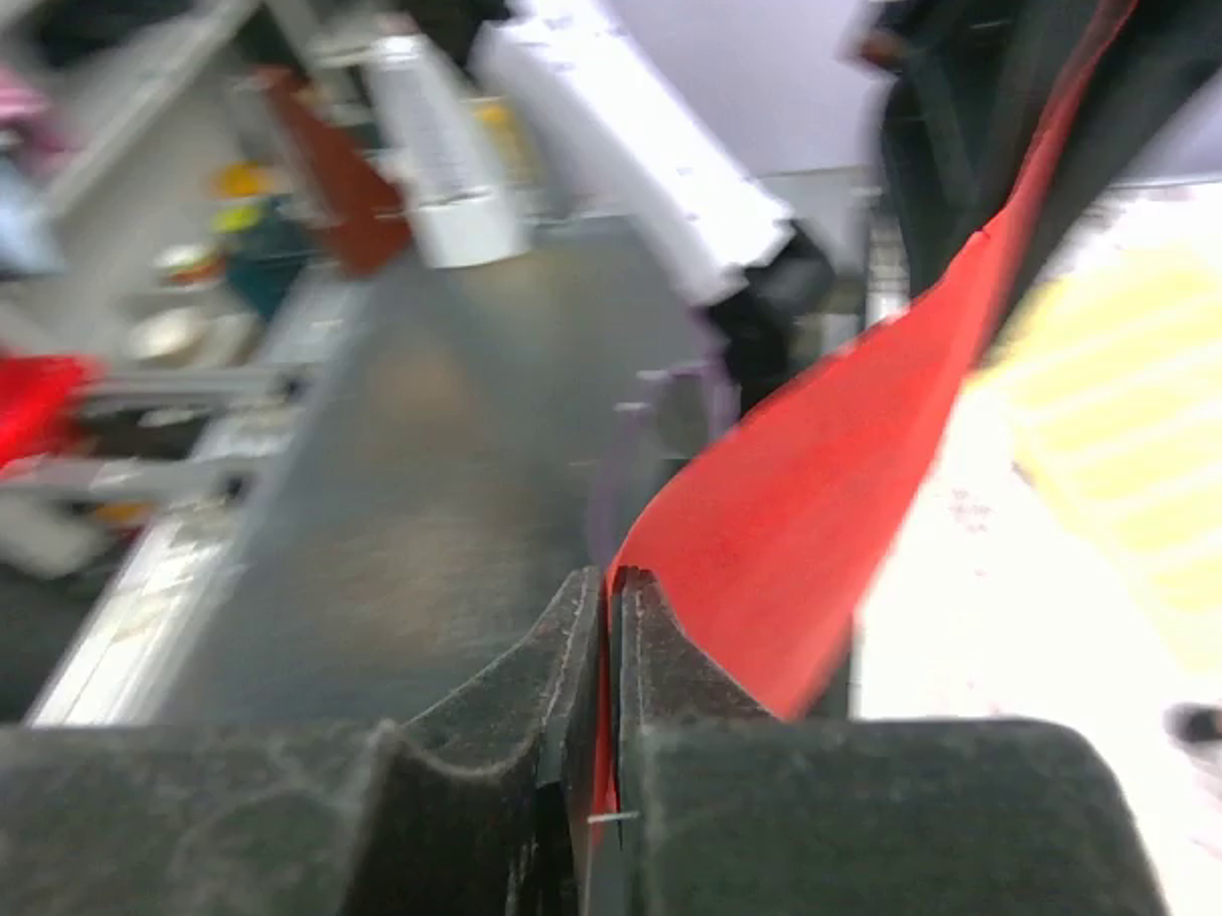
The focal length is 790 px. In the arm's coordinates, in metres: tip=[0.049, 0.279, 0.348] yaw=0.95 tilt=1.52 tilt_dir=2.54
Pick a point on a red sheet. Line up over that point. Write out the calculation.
Red sheet: pixel (768, 536)
Where the gripper would land: (794, 894)
Error right in the picture ≈ 0.028 m (measured in the arm's xy plane; from this camera angle, the point appears left of the landing spot)
Error up in the picture ≈ 0.007 m
Picture right, in the arm's axes = (cos(yaw), sin(yaw)) = (cos(0.95), sin(0.95)) = (0.582, 0.813)
Picture up, in the arm's axes = (-sin(yaw), cos(yaw)) = (-0.813, 0.582)
Move = error right × picture right + error up × picture up = 0.028 × (0.582, 0.813) + 0.007 × (-0.813, 0.582) = (0.011, 0.027) m
Goal = tip + move = (0.049, 0.279) + (0.011, 0.027) = (0.060, 0.306) m
Distance to move = √(0.011² + 0.027²) = 0.029 m
Lined up to begin with (within 0.02 m)? 0.029 ≥ 0.02, so no
